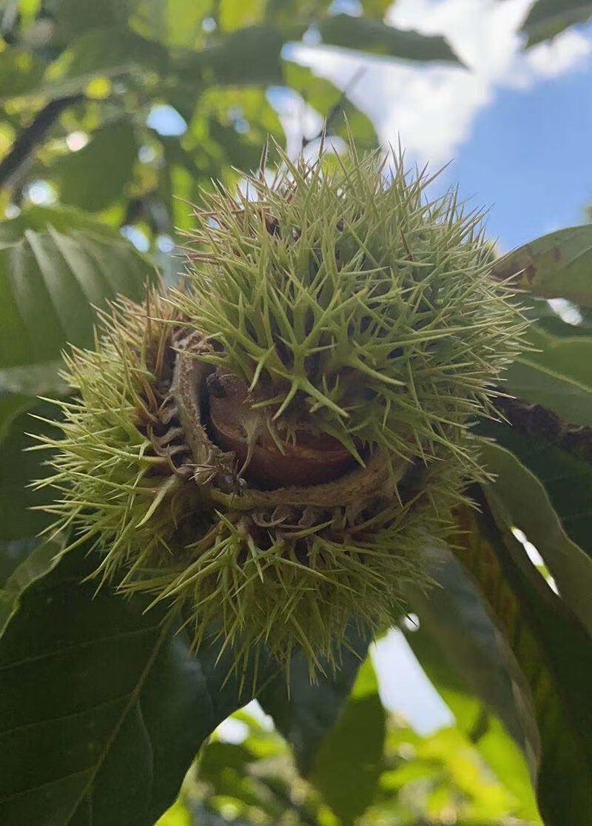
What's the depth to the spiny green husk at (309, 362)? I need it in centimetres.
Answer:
16.1 centimetres
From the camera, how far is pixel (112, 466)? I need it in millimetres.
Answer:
169 millimetres
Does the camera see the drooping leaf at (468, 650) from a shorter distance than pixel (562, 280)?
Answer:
no
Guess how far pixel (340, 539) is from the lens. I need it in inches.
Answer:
6.6 inches
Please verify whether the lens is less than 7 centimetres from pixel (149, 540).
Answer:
no
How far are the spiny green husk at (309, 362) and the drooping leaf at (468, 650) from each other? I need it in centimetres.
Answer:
9.4 centimetres
